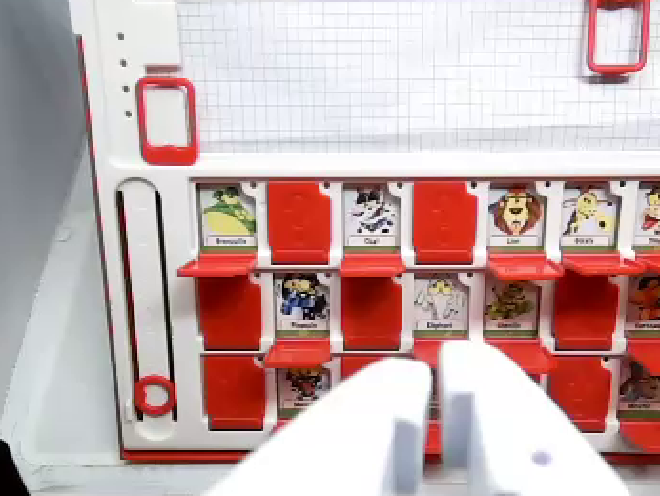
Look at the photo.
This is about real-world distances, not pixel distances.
Between the spot at pixel (599, 216) and the spot at pixel (277, 369), the distance is 16.1 cm.
From the lens, the spot at pixel (142, 189) is about 29.1 cm away.
From the lens, the spot at pixel (73, 144) is about 43.9 cm away.
From where the picture was taken, the spot at pixel (460, 170) is about 28.2 cm away.
